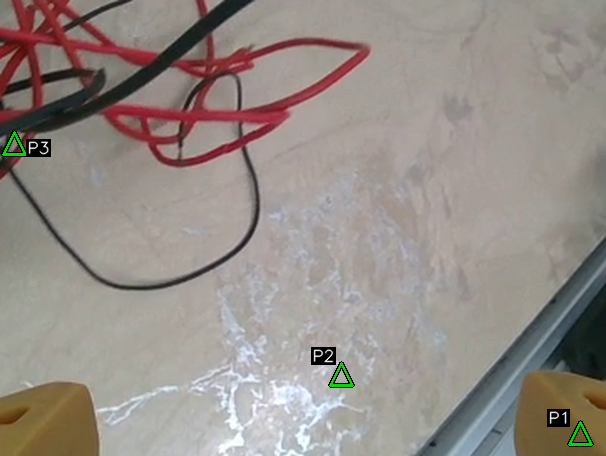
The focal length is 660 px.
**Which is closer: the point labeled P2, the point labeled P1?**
The point labeled P1

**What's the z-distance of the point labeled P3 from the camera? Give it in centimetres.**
23.3 centimetres

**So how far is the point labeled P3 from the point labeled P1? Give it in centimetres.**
21.5 centimetres

